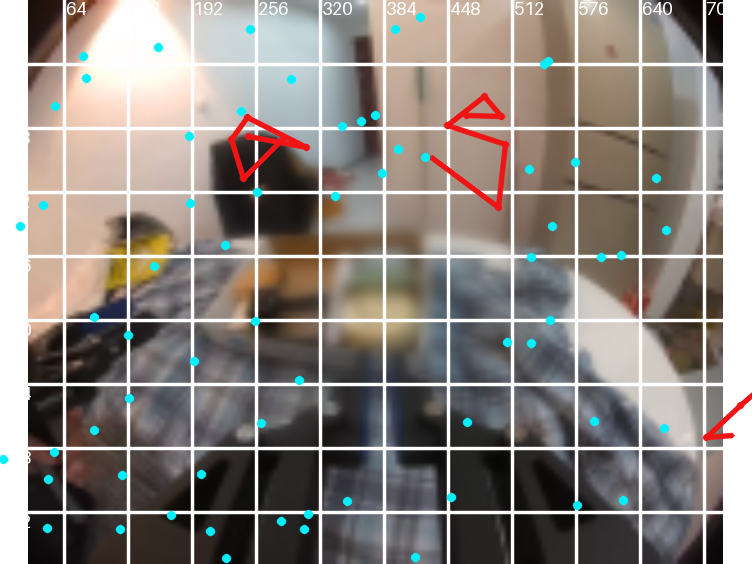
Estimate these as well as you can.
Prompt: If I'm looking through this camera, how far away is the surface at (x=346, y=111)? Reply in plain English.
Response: The surface at (x=346, y=111) has a depth from the camera of 10.6 ft.

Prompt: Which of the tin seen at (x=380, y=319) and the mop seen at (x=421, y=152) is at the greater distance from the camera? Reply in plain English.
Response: When the tin seen at (x=380, y=319) and the mop seen at (x=421, y=152) are compared by camera distance, the farther is the mop.

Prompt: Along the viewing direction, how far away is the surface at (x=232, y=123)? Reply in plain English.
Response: Seen from the camera, the surface at (x=232, y=123) lies at a depth of 5.4 ft.

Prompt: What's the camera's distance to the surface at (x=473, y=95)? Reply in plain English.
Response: The distance between the lens and the surface at (x=473, y=95) is 3.4 ft.

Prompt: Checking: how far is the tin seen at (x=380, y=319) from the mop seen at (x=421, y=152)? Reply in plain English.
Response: The distance from the tin seen at (x=380, y=319) to the mop seen at (x=421, y=152) is 4.6 ft.

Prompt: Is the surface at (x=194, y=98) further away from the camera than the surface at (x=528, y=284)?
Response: yes

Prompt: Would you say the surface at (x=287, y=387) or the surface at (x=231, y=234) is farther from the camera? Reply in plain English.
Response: In this photo, of the surface at (x=287, y=387) and the surface at (x=231, y=234), the more distant one is the surface at (x=231, y=234).

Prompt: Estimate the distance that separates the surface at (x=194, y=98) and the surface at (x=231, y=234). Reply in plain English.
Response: Measured in 3D, the distance from the surface at (x=194, y=98) to the surface at (x=231, y=234) is 3.8 ft.

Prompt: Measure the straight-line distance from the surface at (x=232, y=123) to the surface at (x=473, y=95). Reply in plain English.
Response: distance from the surface at (x=232, y=123) to the surface at (x=473, y=95) is roughly 5.9 ft

